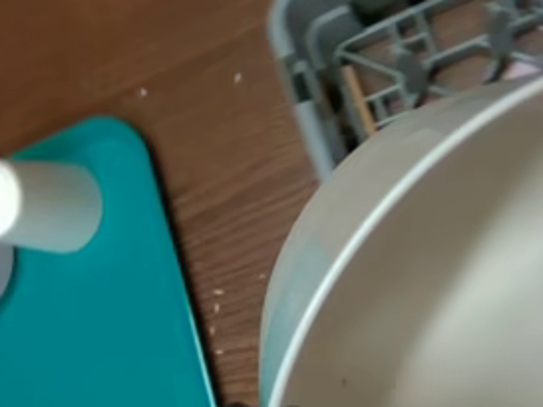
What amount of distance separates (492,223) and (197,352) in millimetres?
362

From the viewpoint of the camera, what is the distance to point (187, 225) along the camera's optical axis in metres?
0.493

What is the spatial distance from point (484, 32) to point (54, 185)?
1.044ft

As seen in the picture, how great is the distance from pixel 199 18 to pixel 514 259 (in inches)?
15.88

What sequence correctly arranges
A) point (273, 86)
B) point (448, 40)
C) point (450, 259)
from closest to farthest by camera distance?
point (450, 259)
point (448, 40)
point (273, 86)

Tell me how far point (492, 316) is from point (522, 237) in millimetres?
20

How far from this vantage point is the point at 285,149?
46.8 cm

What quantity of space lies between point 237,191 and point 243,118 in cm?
5.5

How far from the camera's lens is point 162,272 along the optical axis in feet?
1.626

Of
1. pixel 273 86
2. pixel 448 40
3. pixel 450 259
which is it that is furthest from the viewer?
pixel 273 86

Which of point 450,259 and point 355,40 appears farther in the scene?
point 355,40

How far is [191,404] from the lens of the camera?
1.563 ft

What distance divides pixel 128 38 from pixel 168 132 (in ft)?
0.294

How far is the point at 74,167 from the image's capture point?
1.691 feet

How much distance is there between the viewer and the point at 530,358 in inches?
5.97

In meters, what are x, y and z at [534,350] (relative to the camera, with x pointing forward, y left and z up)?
(0.152, -0.062, -0.034)

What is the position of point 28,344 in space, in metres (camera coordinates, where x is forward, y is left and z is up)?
(0.539, 0.204, -0.119)

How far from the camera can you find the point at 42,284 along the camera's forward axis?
539mm

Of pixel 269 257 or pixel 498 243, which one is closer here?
pixel 498 243

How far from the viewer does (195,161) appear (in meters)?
0.494

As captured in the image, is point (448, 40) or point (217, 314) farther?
point (217, 314)

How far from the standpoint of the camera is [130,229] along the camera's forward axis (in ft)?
1.673

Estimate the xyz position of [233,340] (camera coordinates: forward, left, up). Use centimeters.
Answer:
(47.1, 2.7, -10.0)
